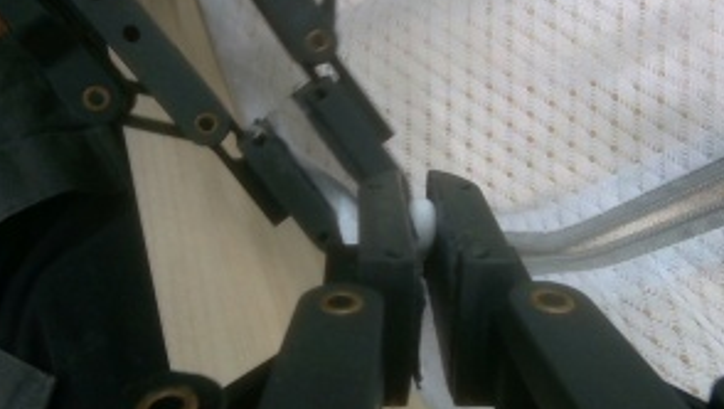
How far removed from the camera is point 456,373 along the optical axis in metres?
0.08

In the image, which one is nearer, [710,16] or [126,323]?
[710,16]

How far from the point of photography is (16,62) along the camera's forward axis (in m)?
0.27

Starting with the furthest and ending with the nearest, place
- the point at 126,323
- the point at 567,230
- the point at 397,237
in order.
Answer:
the point at 126,323
the point at 567,230
the point at 397,237

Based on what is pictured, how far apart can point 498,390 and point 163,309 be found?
0.12m

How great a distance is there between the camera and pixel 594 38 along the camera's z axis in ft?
0.56

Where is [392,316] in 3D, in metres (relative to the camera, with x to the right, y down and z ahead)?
(0.004, 0.016, 0.076)

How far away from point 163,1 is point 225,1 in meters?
0.03

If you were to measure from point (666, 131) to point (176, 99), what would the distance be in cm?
14.0

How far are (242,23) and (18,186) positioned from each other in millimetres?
123

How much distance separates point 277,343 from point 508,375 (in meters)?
0.10

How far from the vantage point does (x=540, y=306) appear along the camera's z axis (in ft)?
0.22

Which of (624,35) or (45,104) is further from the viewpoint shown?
(45,104)

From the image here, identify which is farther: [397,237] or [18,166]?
[18,166]

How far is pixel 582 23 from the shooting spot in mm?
173

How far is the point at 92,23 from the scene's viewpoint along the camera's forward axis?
11.4 centimetres

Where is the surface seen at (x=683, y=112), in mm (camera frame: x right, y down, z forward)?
(98, -28, 160)

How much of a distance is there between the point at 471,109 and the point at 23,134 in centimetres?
20.5

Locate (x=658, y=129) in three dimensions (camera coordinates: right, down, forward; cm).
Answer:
(9.0, -2.3, 16.0)

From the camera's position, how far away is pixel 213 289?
16.8cm

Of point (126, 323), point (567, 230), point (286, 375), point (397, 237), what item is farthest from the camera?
point (126, 323)

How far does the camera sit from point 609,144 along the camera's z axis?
162mm

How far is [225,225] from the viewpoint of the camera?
173mm
